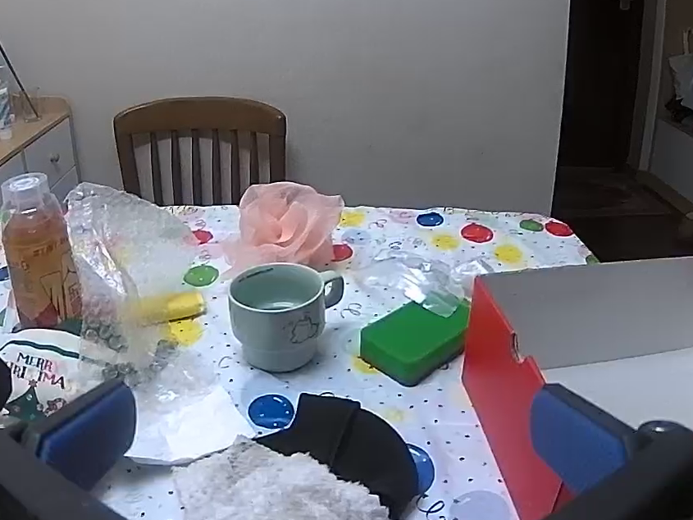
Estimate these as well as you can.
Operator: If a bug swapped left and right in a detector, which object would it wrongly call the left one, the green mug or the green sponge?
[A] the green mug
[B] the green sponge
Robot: [B] the green sponge
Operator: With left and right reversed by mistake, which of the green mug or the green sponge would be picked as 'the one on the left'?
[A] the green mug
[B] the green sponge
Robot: [B] the green sponge
